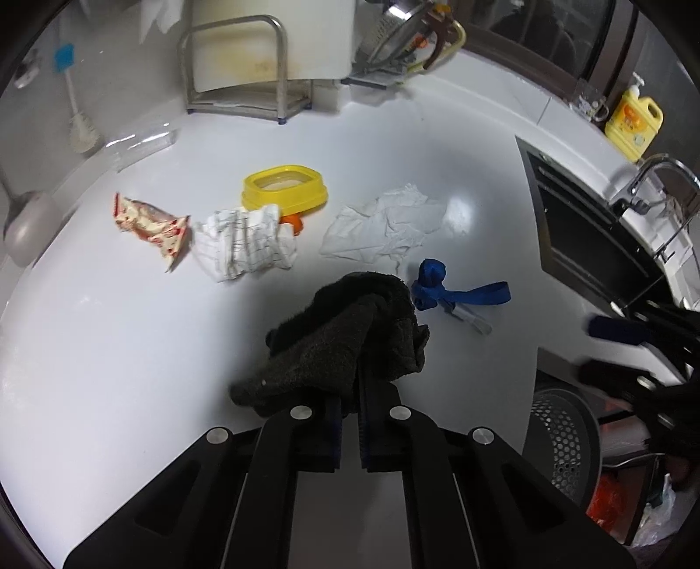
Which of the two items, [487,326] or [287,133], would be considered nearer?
[487,326]

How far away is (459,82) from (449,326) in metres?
0.624

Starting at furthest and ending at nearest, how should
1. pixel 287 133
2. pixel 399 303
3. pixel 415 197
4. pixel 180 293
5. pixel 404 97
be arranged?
pixel 404 97 > pixel 287 133 > pixel 415 197 > pixel 180 293 > pixel 399 303

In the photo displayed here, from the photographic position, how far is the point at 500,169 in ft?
1.097

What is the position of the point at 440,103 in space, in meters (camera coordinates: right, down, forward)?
(0.199, -0.415, 0.459)

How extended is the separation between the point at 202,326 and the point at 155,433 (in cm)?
8.3

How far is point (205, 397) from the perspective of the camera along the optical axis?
14.1 cm

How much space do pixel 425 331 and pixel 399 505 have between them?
109 millimetres

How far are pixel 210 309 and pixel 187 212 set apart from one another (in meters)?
0.114

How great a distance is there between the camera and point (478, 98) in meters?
0.464

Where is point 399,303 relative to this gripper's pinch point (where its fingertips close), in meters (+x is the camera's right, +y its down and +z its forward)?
(0.026, -0.029, 0.005)

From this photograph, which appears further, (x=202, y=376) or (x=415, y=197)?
(x=415, y=197)

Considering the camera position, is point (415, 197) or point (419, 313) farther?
point (415, 197)

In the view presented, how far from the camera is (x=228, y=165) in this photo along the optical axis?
25.5cm

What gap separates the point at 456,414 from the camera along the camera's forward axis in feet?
0.509

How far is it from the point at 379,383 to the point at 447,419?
0.095 metres

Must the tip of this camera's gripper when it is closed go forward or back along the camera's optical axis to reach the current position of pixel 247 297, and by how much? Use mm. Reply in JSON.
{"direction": "forward", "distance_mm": 49}

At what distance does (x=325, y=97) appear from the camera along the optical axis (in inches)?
13.19

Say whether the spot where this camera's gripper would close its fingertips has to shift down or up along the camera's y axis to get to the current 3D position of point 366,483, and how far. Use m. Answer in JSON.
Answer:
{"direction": "down", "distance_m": 0.077}

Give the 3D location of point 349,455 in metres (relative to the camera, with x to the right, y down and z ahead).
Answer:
(0.000, 0.096, 0.137)

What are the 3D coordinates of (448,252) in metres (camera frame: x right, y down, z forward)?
(0.087, -0.035, 0.225)

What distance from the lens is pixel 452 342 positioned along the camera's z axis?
18.2 centimetres

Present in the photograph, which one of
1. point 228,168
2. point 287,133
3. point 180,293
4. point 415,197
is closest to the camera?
point 180,293

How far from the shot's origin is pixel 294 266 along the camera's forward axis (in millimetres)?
198

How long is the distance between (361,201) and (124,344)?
239mm

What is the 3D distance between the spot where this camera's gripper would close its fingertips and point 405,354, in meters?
0.028

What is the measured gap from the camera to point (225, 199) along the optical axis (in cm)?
22.7
